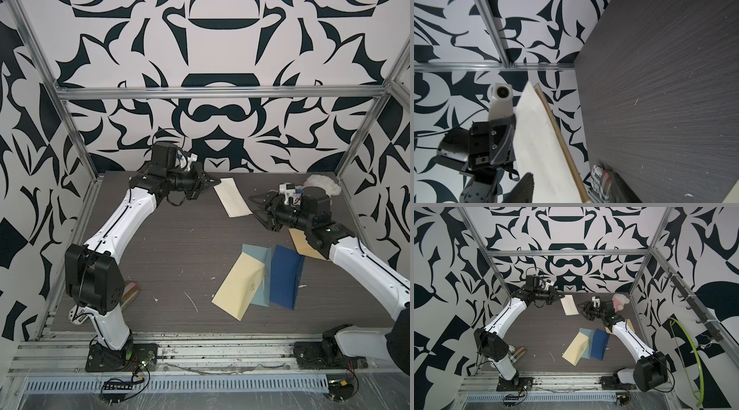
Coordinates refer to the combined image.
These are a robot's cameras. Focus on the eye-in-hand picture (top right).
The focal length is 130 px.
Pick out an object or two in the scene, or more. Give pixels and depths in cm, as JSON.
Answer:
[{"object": "tan strip", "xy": [561, 140], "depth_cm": 12.1}]

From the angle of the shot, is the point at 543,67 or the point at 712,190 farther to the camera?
the point at 543,67

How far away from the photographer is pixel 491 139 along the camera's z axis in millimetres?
202

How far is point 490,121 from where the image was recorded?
0.694 feet

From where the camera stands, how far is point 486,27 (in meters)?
0.446

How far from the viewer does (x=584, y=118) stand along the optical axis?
73.6cm

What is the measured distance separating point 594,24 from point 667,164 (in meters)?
0.540

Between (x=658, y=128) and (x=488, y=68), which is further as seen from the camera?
(x=488, y=68)

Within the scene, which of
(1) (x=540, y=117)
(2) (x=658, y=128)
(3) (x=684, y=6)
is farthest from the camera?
(2) (x=658, y=128)

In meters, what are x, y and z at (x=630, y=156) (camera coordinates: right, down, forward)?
(0.170, 0.162, 0.407)

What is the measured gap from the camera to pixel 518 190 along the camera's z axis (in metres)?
0.073

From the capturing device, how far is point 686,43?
24.7 centimetres

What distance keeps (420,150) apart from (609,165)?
33.31 inches

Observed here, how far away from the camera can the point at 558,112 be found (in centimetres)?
80.3

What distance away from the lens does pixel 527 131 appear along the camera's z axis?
0.508 ft

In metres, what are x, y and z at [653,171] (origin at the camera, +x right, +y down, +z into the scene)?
(0.198, 0.169, 0.333)

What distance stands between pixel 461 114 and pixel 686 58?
0.896 meters

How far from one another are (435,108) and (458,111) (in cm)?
9.6
